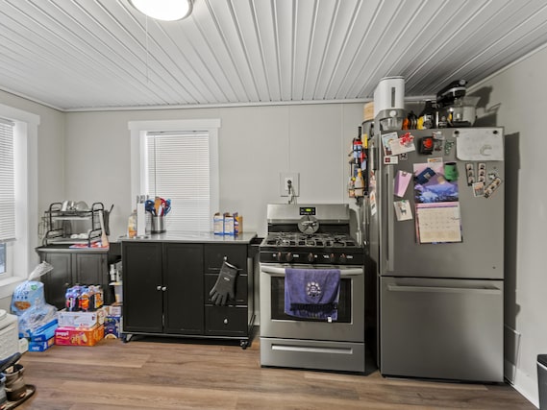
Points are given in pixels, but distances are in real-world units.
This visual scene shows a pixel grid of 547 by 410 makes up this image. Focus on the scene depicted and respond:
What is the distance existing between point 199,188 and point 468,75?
2.67 m

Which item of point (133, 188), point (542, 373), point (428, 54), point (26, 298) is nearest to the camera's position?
point (542, 373)

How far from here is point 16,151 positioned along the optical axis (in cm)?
273

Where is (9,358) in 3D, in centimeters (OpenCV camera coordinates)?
(-177, 103, 187)

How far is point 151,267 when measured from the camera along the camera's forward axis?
102 inches

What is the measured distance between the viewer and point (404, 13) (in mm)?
1518

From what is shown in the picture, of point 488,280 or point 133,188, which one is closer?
point 488,280

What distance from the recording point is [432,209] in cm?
203

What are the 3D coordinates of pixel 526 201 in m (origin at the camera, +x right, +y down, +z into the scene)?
(1.74, -0.03, 1.98)

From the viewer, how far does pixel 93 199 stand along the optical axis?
3.18 m

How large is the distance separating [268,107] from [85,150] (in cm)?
212

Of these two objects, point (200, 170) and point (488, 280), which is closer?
point (488, 280)

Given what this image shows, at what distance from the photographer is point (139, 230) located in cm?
267

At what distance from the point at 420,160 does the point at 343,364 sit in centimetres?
161

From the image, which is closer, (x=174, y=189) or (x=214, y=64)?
(x=214, y=64)

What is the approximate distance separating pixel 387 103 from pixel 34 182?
338cm

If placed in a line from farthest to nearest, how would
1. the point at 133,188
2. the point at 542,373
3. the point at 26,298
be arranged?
the point at 133,188 > the point at 26,298 > the point at 542,373

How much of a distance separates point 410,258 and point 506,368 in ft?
3.61

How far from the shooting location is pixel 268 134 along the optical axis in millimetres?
3009

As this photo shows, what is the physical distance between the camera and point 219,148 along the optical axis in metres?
3.06

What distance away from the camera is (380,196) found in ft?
6.98

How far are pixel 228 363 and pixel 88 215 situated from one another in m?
1.97

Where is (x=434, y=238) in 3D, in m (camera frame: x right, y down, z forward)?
(1.14, 0.24, 2.04)
